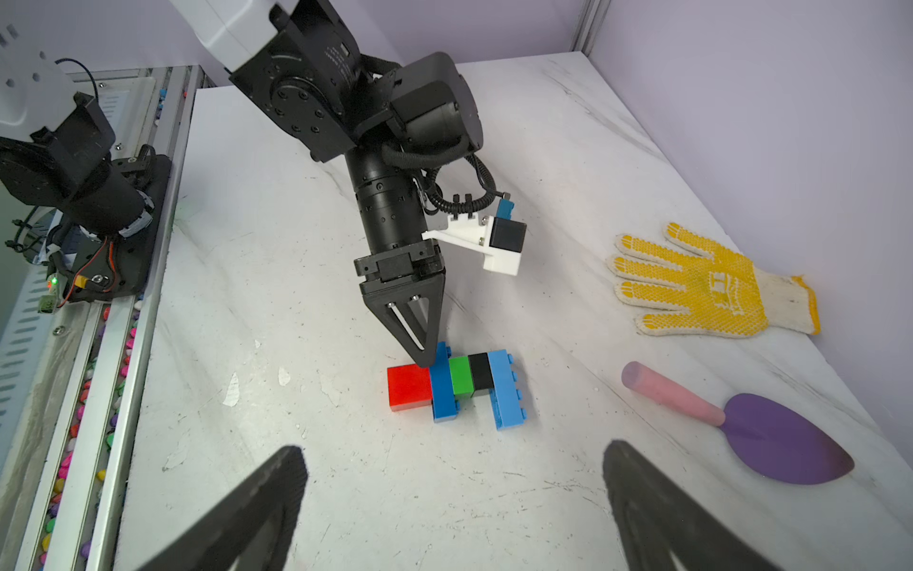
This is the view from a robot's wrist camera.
how far is the purple trowel at column 771, row 434 off the gripper centerline, left or right, in centimetres? Right 30.8 centimeters.
Which way, and how far, should the hand shift sideways to be centered on the light blue bar at column 507, row 390, in centimetres? Right 4.9 centimeters.
how far is the light blue bar at column 507, row 390 in front of gripper along the direction its pointing
[centimetres] 15.9 centimeters.
Is the purple trowel at column 771, row 434 beyond where the jaws end up after a 9 centimeters advance along their pointing direction? Yes.
